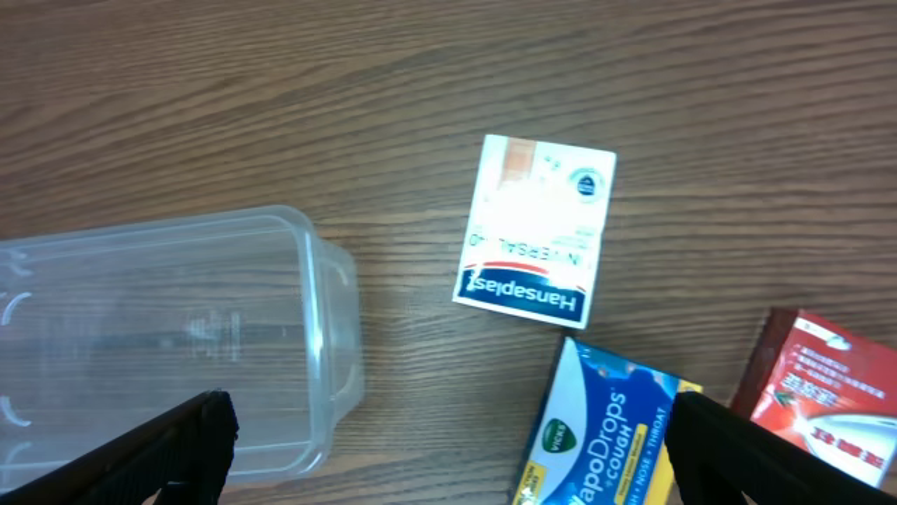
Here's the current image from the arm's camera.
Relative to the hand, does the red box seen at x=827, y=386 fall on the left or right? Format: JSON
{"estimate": "right"}
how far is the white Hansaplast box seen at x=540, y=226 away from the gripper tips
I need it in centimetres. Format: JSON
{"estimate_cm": 19.3}
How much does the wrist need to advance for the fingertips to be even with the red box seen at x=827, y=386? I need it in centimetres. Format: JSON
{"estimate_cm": 12.5}
